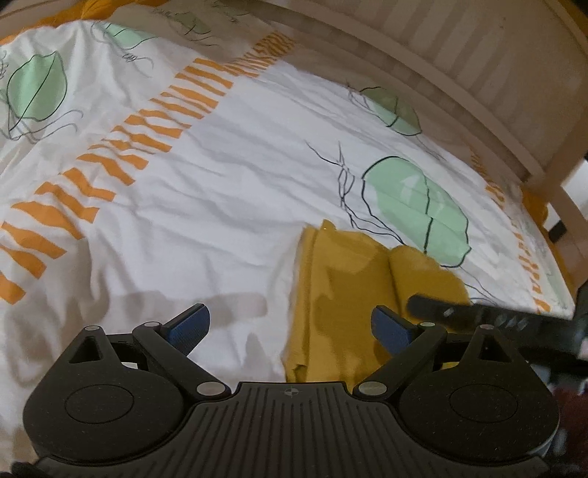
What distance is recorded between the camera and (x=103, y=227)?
194 mm

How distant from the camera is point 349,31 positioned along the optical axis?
2.581ft

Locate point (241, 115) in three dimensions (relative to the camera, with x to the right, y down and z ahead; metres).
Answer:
(-0.078, -0.206, 0.394)

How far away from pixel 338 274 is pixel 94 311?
218 millimetres

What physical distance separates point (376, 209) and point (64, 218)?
39.6cm

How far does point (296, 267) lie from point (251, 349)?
92 millimetres

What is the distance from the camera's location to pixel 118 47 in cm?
32.3

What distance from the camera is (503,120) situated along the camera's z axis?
2.825ft

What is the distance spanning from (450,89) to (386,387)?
121.2 cm

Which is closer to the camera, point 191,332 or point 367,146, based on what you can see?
point 191,332

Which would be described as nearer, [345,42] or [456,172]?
[456,172]

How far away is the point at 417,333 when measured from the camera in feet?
0.31

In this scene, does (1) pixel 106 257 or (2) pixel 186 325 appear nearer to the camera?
(2) pixel 186 325

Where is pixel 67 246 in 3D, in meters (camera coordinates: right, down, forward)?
(-0.172, 0.001, 0.159)

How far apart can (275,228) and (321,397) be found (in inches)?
8.87

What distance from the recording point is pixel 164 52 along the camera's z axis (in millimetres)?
372

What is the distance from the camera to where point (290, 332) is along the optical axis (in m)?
0.21

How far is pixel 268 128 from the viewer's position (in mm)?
403

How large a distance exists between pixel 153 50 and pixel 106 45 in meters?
0.10

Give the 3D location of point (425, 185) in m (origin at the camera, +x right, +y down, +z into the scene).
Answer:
(0.256, -0.114, 0.465)

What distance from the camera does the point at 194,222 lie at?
9.41 inches

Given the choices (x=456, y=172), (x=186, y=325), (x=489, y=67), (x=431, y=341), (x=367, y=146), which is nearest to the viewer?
(x=431, y=341)

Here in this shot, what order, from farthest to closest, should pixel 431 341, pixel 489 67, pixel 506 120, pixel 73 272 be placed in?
pixel 506 120
pixel 489 67
pixel 73 272
pixel 431 341
